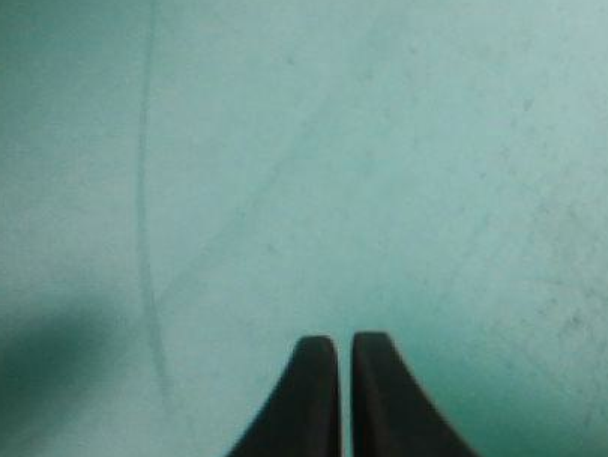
Which one is more distant from the lens: the spot at <365, 199> or the spot at <173, 74>?
A: the spot at <365, 199>
B: the spot at <173, 74>
A
Please give distance of the spot at <365, 298> from the spot at <445, 316>.
A: 3.0 cm
B: 32.3 cm
C: 6.7 cm
D: 14.7 cm
A
Need to know if the spot at <125, 182> is further from the camera than the spot at <475, 308>.
A: No
B: Yes
A
The spot at <117, 314> and the spot at <475, 308>: distance?
A: 6.5 cm
B: 11.1 cm
B
